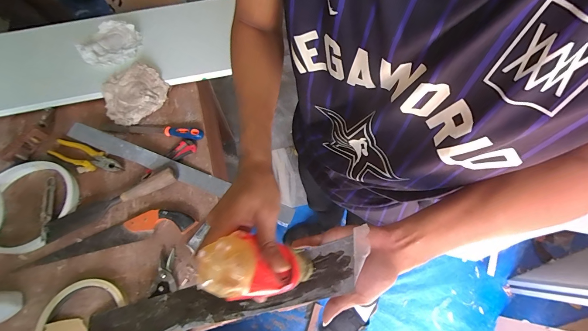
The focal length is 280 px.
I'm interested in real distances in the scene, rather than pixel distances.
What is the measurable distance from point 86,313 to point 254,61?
62.1 centimetres

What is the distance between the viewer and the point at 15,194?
27.43 inches

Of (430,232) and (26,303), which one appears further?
(26,303)

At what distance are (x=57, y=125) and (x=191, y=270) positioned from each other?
1.853ft

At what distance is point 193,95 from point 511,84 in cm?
76.9

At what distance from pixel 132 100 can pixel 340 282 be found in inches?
28.52

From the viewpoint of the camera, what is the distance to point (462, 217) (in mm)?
346

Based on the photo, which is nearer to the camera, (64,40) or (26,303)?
(26,303)

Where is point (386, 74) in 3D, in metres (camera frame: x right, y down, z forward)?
(0.087, -0.085, 0.261)

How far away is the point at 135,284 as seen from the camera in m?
0.61

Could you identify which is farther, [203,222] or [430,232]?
[203,222]

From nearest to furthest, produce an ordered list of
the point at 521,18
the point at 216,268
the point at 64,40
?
the point at 521,18
the point at 216,268
the point at 64,40

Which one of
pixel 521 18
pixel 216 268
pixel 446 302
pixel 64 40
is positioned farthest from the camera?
pixel 446 302

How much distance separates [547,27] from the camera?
0.16 metres

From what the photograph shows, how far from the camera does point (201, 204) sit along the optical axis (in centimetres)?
67.6

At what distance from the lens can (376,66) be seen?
0.847ft

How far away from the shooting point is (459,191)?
36.3cm

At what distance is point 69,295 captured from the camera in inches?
23.40

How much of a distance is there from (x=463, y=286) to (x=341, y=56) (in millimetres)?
1313

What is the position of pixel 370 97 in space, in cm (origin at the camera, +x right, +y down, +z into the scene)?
(8.7, -7.7, 31.6)

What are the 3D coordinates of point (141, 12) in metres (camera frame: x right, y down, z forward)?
(-0.482, -0.484, 0.888)

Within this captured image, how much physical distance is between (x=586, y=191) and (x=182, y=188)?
714mm

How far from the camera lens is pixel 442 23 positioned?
19.3 cm
